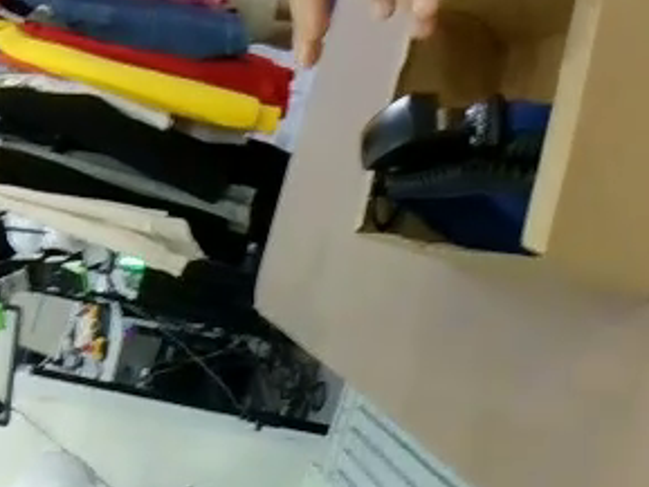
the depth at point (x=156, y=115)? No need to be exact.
191 cm.
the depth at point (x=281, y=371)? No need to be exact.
310 cm.
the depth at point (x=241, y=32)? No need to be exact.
198 cm.
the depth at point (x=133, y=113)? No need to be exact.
190 cm.
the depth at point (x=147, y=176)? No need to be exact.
200 cm.
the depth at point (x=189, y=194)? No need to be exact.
203 cm.
